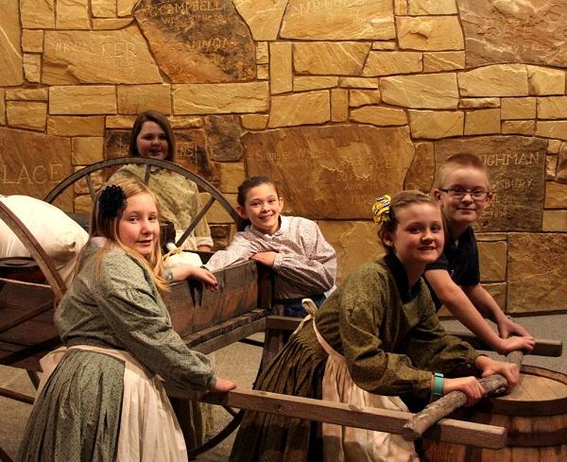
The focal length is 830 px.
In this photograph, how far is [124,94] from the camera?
444 cm

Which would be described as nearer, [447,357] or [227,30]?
[447,357]

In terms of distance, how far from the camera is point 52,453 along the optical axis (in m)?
1.86

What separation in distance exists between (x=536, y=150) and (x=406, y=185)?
722 mm

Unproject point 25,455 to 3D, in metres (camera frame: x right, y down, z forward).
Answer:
(-0.61, 0.53, 1.93)

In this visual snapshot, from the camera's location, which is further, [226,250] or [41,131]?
[41,131]

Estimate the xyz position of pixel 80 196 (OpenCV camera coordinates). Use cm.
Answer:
(-110, -19, 450)

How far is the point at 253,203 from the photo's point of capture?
2723mm

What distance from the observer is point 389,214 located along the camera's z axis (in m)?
1.97

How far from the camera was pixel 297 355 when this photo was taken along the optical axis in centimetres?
208

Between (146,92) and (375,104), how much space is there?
123 cm

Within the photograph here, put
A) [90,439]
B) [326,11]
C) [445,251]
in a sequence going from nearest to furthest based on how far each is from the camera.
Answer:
1. [90,439]
2. [445,251]
3. [326,11]

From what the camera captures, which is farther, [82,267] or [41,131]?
[41,131]

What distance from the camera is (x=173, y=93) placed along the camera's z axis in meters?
4.42

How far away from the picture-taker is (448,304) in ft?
7.11

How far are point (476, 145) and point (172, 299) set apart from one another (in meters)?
2.71

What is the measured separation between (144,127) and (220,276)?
41.4 inches

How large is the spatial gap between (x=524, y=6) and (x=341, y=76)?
103cm

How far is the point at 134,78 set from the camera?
4.43 m

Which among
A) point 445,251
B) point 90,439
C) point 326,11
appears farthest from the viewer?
point 326,11

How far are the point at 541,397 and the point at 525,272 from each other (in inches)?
108

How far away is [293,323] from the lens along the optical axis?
7.95ft

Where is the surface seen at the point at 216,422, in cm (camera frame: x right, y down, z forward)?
(-26, 74, 316)
